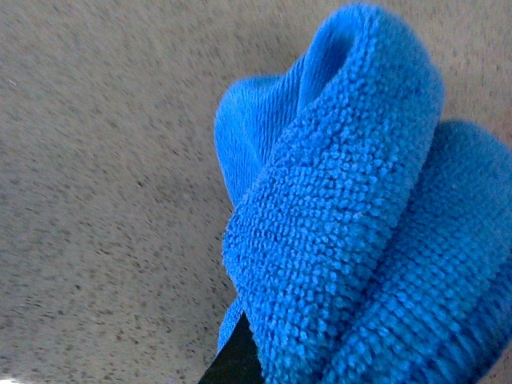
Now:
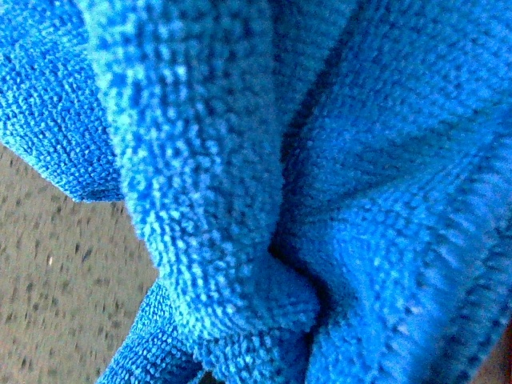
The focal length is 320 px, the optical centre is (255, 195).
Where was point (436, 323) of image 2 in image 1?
out of view
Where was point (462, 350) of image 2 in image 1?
out of view
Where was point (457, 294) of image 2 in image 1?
out of view
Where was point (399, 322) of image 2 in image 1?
out of view
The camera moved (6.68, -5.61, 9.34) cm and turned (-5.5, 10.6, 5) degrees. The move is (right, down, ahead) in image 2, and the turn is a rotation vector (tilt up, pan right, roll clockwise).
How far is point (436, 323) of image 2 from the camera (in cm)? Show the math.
Same point in image 1: out of view, so can't triangulate
Estimated depth ≈ 5.0 cm
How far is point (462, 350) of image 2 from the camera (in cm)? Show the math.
Same point in image 1: out of view, so can't triangulate
Estimated depth ≈ 5.2 cm
